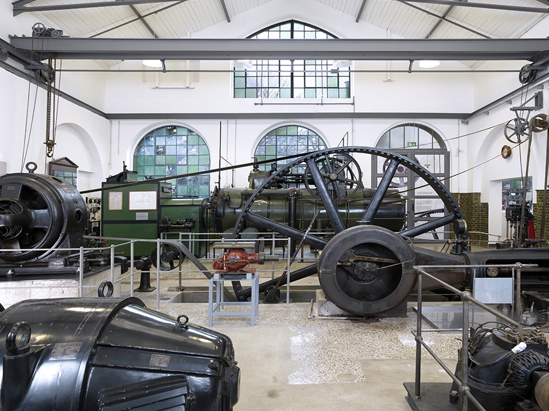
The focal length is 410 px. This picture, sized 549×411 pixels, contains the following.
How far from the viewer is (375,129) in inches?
466

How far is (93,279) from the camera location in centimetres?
524

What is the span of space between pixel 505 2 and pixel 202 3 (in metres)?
7.34

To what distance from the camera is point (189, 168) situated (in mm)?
12279

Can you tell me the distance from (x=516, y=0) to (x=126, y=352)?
30.6 feet

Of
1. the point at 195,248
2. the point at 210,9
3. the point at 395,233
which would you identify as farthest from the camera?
the point at 210,9

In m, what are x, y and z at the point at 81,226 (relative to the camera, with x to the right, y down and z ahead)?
(-2.36, 0.26, 5.29)

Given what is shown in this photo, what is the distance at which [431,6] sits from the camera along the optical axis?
9.61 metres

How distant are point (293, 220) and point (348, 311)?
4659mm

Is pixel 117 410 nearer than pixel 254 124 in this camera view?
Yes

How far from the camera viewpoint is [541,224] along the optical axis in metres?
7.15

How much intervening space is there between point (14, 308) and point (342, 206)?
7509 millimetres

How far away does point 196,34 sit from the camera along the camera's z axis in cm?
1232

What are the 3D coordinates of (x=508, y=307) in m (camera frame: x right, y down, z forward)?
(3.00, 1.31, 5.00)

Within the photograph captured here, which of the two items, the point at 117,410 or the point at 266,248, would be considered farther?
the point at 266,248

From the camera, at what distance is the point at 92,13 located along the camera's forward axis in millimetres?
9241

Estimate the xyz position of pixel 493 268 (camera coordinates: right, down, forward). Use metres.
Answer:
(2.23, 0.64, 4.01)

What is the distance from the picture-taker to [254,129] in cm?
1201

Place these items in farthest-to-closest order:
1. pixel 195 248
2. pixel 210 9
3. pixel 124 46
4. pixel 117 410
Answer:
1. pixel 210 9
2. pixel 195 248
3. pixel 124 46
4. pixel 117 410

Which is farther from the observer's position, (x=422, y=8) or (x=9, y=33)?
(x=422, y=8)

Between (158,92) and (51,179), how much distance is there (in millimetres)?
7765

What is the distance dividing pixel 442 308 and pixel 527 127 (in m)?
4.70

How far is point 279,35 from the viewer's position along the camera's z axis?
40.9 feet
